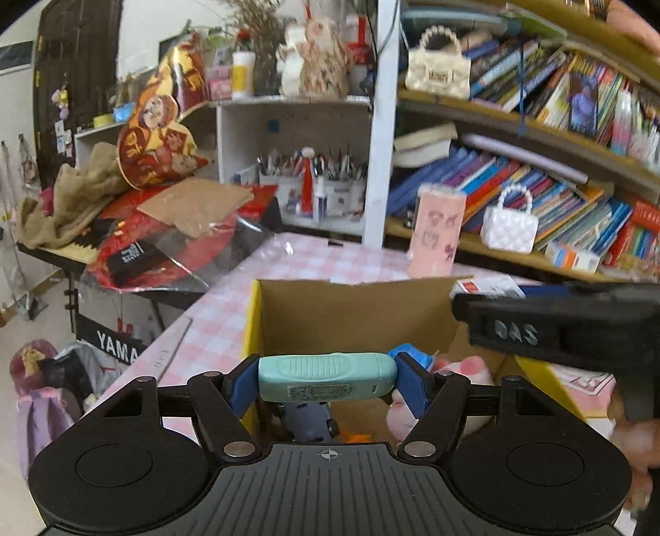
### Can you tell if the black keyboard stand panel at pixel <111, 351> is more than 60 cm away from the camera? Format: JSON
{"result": true}

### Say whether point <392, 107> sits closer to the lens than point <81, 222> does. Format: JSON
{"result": true}

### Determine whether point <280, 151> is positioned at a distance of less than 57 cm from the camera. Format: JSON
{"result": false}

